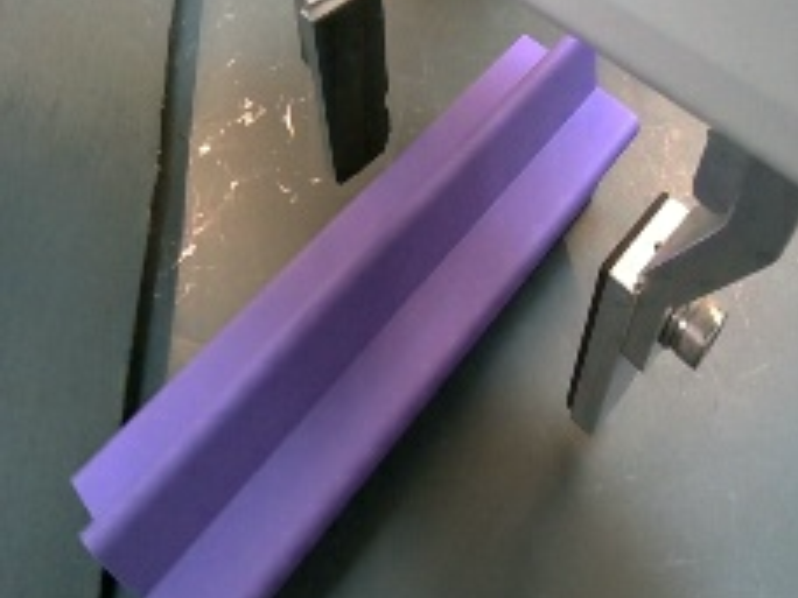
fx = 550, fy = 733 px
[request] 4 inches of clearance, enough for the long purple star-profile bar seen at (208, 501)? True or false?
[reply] true
